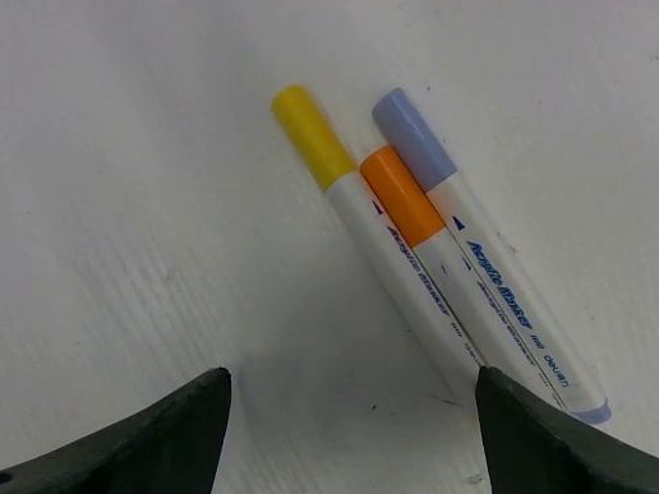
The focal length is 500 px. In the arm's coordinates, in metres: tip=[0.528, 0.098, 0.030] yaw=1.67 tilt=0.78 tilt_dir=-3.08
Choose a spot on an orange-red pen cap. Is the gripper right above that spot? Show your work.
Orange-red pen cap: pixel (383, 169)
Spot straight below the gripper: (359, 372)
Error right in the image ≈ 0.006 m
Error up in the image ≈ 0.065 m
Image right, in the arm's axes = (cos(yaw), sin(yaw)) = (cos(1.67), sin(1.67)) = (-0.099, 0.995)
Image up, in the arm's axes = (-sin(yaw), cos(yaw)) = (-0.995, -0.099)
Move = error right × image right + error up × image up = 0.006 × (-0.099, 0.995) + 0.065 × (-0.995, -0.099) = (-0.065, 0.000) m
Goal = tip + move = (0.528, 0.098) + (-0.065, 0.000) = (0.463, 0.098) m
Distance to move = √((-0.065)² + 0.000²) = 0.065 m
Lined up (within 0.02 m)? 0.065 ≥ 0.02, so no
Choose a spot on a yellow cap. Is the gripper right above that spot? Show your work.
Yellow cap: pixel (304, 123)
Spot straight below the gripper: (359, 372)
Error right in the image ≈ -0.017 m
Error up in the image ≈ 0.078 m
Image right, in the arm's axes = (cos(yaw), sin(yaw)) = (cos(1.67), sin(1.67)) = (-0.099, 0.995)
Image up, in the arm's axes = (-sin(yaw), cos(yaw)) = (-0.995, -0.099)
Move = error right × image right + error up × image up = -0.017 × (-0.099, 0.995) + 0.078 × (-0.995, -0.099) = (-0.076, -0.025) m
Goal = tip + move = (0.528, 0.098) + (-0.076, -0.025) = (0.452, 0.073) m
Distance to move = √((-0.076)² + (-0.025)²) = 0.080 m
Lined up (within 0.02 m)? 0.080 ≥ 0.02, so no
